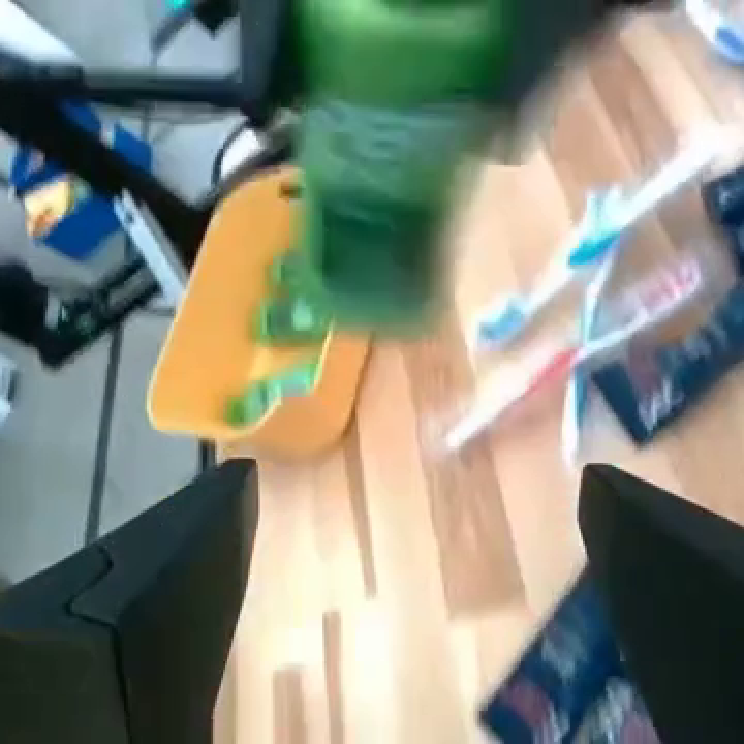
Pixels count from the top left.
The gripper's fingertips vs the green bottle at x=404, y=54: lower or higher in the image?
lower
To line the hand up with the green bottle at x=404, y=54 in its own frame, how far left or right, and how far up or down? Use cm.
0.3 cm left; 6.6 cm up
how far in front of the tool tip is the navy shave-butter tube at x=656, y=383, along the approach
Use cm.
20.4 cm
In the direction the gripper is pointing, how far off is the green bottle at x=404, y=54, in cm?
2.6 cm
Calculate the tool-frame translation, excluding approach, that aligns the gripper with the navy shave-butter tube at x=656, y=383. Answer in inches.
5.2 in right; 2.4 in down
